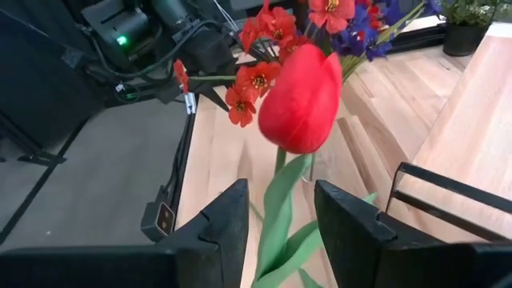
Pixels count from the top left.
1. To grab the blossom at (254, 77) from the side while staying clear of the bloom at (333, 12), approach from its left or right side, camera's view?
left
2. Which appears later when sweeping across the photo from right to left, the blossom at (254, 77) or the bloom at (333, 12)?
the blossom
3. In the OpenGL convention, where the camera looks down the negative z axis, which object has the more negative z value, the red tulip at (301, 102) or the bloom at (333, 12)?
the bloom
